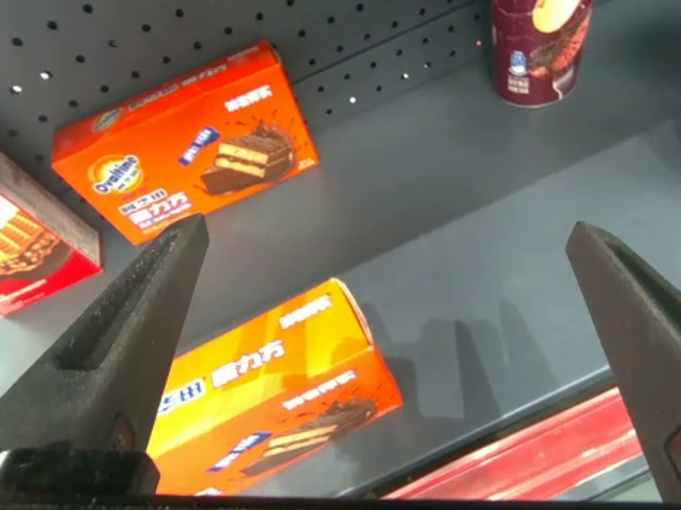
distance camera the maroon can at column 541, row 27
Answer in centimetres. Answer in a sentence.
In this image, the depth of the maroon can at column 541, row 27 is roughly 33.2 centimetres.
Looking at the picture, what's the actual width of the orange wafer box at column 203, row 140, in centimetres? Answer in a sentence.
Side to side, the width of the orange wafer box at column 203, row 140 is about 11.1 centimetres.
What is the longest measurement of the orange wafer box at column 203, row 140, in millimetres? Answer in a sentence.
The true length of the orange wafer box at column 203, row 140, not its pixel size, is 179 millimetres.
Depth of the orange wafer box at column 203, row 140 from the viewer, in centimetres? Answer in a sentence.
Along the camera's viewing axis, the orange wafer box at column 203, row 140 is 36.2 centimetres out.
